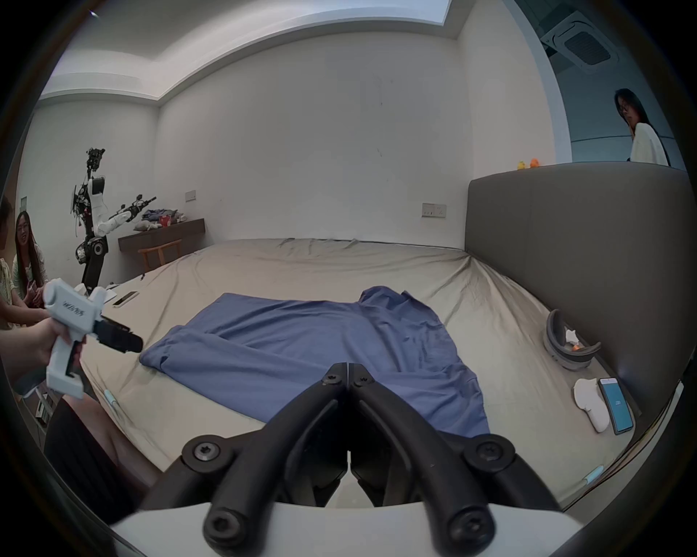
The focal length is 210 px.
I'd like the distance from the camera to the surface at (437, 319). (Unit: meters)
about 0.47 m
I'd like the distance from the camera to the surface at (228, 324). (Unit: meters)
about 0.46 m
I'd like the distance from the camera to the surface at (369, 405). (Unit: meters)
about 0.07 m
